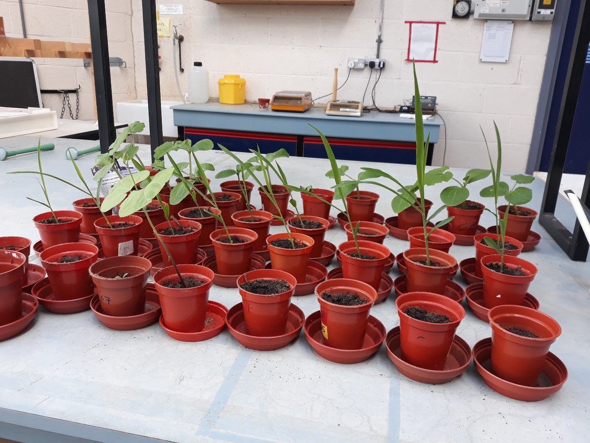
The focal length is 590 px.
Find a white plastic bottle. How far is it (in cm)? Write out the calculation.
Pixel: (198, 83)
Opposite edges: (198, 61), (199, 102)
Apparent size = √((199 - 198)² + (102 - 61)²) = 41 px
Actual size ≈ 26.3 cm
Distance from the camera = focal length × actual size / apparent size = 590 × 26.3 / 41 = 378.5 cm
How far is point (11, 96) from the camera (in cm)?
308.6
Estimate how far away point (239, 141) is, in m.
3.318
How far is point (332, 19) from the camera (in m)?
3.587
